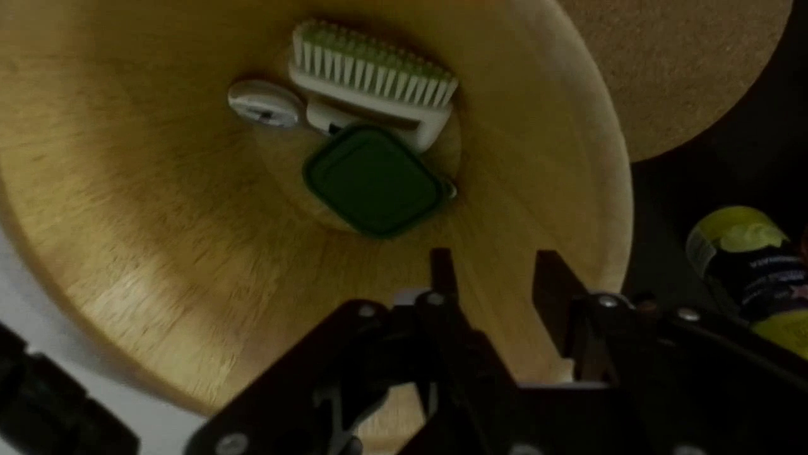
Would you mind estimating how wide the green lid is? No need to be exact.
Approximately 4 inches
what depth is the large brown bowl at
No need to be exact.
Approximately 12 inches
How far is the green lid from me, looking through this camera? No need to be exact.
Approximately 13 inches
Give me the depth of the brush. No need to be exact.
Approximately 11 inches
